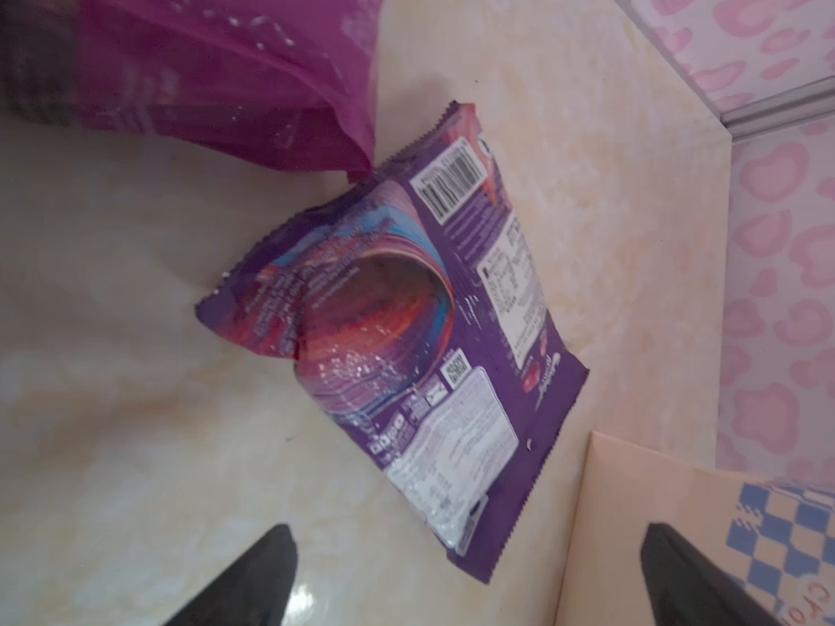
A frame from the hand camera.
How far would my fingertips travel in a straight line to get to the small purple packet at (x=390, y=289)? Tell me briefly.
The distance from the fingertips to the small purple packet at (x=390, y=289) is 7.4 cm.
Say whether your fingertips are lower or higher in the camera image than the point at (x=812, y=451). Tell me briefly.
In the camera image, the fingertips appear lower than the point at (x=812, y=451).
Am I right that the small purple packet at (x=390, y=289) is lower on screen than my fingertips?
No.
